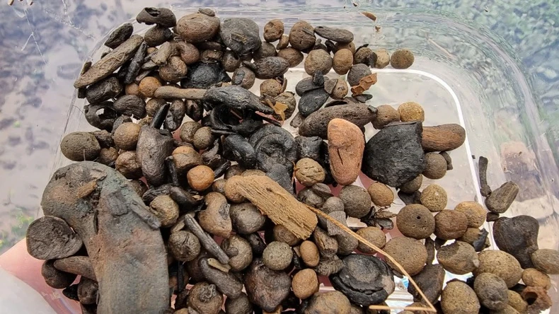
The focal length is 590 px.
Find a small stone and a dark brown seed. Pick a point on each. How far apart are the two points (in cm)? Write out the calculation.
Small stone: at (344, 150), depth ≈ 18.2 cm
Dark brown seed: at (197, 27), depth ≈ 19.8 cm
Difference across the image ≈ 6.3 cm
Depth difference = 19.8 − 18.2 = 1.6 cm
Distance = √(difference across the image² + depth difference²) = √(6.3² + 1.6²) = 6.5 cm
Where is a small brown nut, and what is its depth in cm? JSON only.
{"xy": [499, 266], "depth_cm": 17.8}
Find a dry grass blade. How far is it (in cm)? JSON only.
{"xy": [388, 257], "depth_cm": 17.7}
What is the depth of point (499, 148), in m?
0.222
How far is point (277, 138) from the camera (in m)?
0.188
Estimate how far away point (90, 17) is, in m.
0.232
